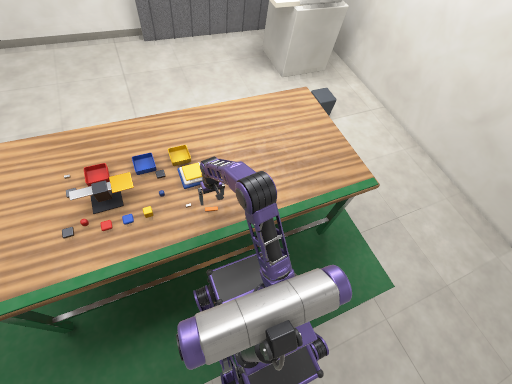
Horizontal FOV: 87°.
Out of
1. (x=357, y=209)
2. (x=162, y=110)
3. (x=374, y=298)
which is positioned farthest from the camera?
(x=162, y=110)

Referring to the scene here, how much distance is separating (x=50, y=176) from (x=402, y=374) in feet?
7.518

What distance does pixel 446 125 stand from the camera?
251.5cm

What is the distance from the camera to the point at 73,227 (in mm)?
1185

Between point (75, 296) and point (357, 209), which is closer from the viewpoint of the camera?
point (75, 296)

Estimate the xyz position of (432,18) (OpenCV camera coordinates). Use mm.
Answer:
(1539, -1513, 2370)

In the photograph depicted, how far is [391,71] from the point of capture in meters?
2.883

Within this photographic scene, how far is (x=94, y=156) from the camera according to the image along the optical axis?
1.389 metres

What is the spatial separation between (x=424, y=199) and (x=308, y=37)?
1.974 metres

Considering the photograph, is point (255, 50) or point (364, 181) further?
point (255, 50)

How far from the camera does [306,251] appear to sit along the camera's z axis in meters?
2.047

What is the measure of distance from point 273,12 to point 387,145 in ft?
6.096

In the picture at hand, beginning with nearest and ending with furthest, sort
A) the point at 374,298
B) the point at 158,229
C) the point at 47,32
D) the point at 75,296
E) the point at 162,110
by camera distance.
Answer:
the point at 158,229
the point at 75,296
the point at 374,298
the point at 162,110
the point at 47,32

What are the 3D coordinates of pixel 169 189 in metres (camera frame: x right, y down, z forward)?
(-0.427, -0.012, 1.343)

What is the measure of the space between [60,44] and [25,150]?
233.9 centimetres

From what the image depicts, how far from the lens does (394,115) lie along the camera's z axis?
9.847 ft

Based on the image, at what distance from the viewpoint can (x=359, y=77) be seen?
3308 millimetres

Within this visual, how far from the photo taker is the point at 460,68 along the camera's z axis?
2.279 m

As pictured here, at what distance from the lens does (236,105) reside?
5.641 feet

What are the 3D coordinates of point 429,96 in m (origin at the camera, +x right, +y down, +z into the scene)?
(1.650, -0.908, 2.585)

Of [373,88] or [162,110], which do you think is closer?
[162,110]

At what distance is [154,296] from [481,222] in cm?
275.6

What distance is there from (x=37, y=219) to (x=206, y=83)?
220.2cm
